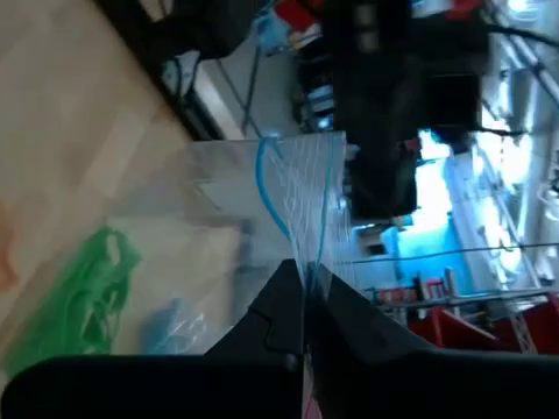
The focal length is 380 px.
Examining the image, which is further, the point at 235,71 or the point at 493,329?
the point at 235,71

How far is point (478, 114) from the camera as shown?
298mm

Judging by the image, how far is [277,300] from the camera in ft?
0.250

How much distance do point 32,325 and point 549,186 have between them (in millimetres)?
5955

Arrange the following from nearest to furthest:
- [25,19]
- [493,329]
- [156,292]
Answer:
1. [25,19]
2. [156,292]
3. [493,329]

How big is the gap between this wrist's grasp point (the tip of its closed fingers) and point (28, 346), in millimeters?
317

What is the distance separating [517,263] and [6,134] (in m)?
5.803

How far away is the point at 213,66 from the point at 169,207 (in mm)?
2404

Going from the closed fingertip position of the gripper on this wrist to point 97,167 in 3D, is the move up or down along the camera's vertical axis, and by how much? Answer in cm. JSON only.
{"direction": "up", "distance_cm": 6.9}

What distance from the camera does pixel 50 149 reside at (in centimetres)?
37.7

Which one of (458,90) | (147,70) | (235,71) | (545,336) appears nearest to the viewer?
(458,90)

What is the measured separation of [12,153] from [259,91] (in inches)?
132.51

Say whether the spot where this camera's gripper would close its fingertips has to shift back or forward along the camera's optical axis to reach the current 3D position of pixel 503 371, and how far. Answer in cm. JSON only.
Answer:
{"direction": "back", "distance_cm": 7.4}

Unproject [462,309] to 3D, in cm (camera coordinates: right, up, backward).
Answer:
(65.0, -35.5, -136.0)

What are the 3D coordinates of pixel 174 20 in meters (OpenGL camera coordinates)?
(-0.149, 0.267, -0.523)

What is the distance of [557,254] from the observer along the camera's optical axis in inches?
182.95

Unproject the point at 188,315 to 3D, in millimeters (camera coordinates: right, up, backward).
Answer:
(-132, -153, -535)

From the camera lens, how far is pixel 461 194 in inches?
213.94

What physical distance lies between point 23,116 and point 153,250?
0.218m

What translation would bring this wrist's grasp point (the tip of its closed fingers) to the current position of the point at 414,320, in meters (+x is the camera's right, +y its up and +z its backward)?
(0.457, -0.366, -1.208)

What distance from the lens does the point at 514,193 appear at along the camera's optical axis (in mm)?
5263

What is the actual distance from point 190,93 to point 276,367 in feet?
2.153

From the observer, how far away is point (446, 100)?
297 mm

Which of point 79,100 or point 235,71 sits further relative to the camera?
point 235,71

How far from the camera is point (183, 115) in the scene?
24.45 inches

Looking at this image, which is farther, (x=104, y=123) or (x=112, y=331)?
(x=104, y=123)

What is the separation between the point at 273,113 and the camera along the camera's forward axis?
3759 millimetres
